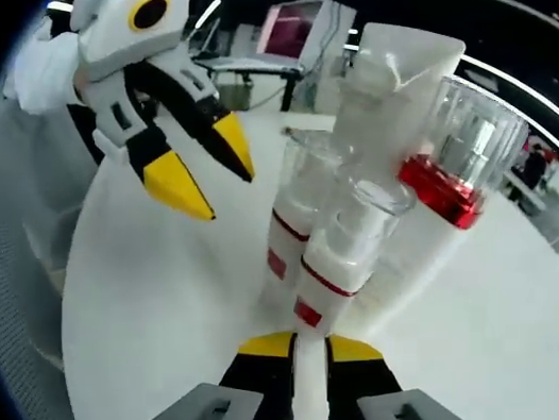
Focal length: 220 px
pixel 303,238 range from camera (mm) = 101
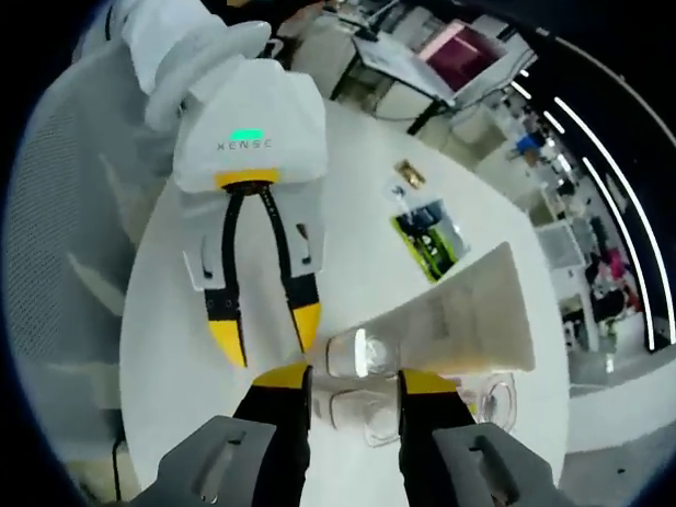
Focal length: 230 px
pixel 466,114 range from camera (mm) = 2587
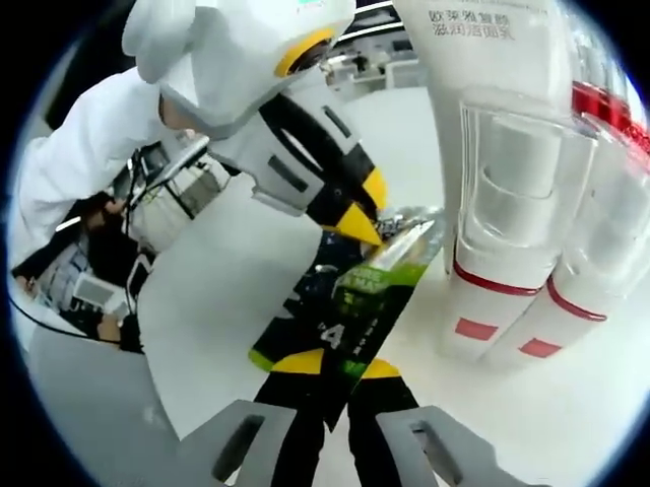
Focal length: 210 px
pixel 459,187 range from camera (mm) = 62
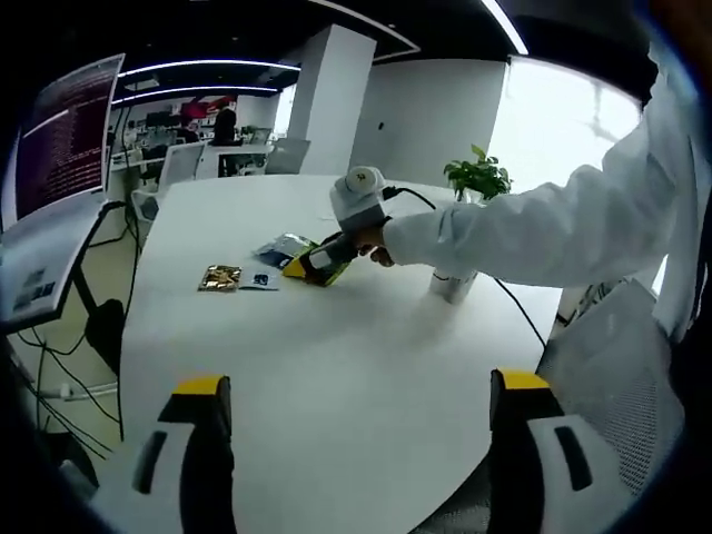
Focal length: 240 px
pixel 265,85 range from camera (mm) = 3802
